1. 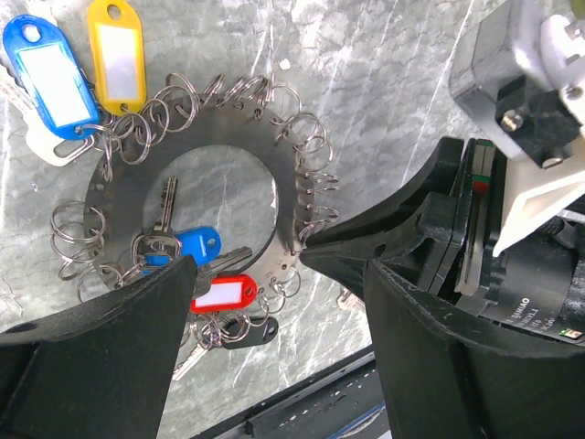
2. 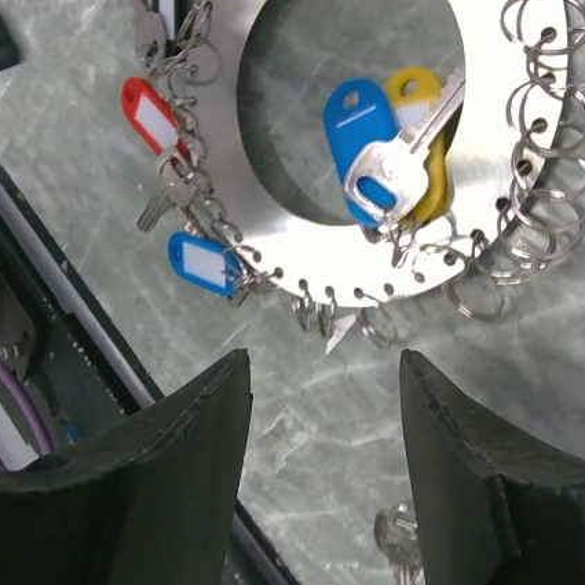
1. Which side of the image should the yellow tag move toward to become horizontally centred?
Left
